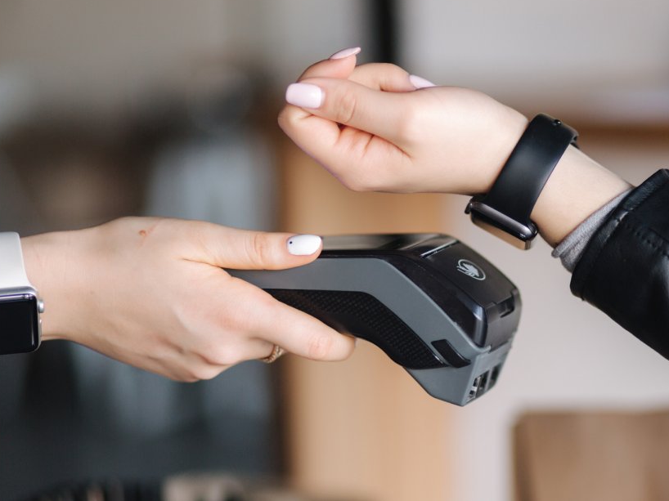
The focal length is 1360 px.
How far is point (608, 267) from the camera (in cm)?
62.2
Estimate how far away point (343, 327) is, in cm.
68.5
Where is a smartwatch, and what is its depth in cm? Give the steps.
Location: (523, 182)
Opposite edges: (493, 234), (557, 119)
Apparent span = sqrt((557 - 493)**2 + (234 - 119)**2) = 132 px
Physical span ~ 6.2 cm
Distance from the camera = focal length * physical span / apparent span = 1360 * 6.2 / 132 = 63.9 cm
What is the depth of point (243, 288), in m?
0.68
